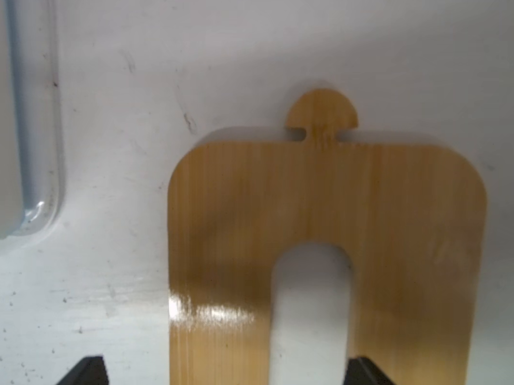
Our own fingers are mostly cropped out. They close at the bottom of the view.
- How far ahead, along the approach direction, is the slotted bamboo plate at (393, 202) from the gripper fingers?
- 35 millimetres
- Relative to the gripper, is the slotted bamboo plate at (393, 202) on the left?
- no
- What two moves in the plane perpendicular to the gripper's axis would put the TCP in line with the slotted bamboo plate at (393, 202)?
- right by 57 millimetres / up by 34 millimetres
